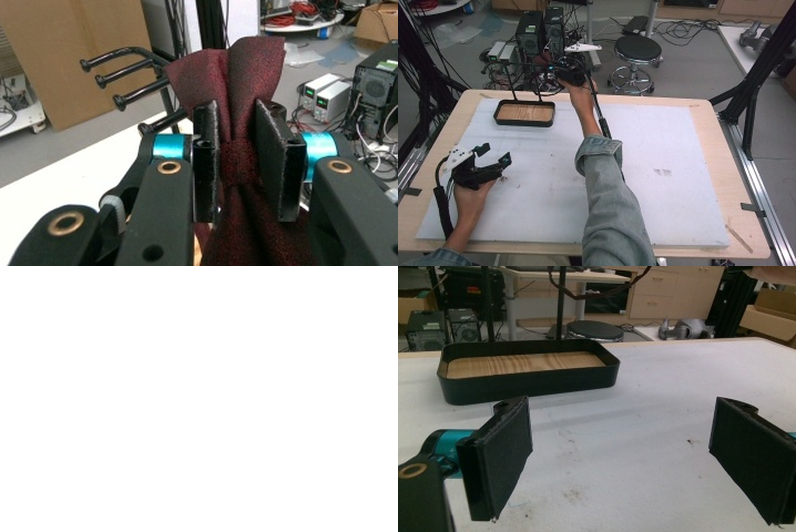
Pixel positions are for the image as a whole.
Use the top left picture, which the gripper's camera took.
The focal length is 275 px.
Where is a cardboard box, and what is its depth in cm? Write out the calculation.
Location: (60, 32)
Edges: (15, 53), (141, 3)
Apparent size = √((141 - 15)² + (53 - 3)²) = 136 px
Real size ≈ 75.5 cm
Distance = focal length × real size / apparent size = 275 × 75.5 / 136 = 152.7 cm
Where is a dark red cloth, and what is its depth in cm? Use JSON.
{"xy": [244, 76], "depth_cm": 12.2}
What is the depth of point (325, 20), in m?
2.568
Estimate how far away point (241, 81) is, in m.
0.121
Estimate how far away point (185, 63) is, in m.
0.136
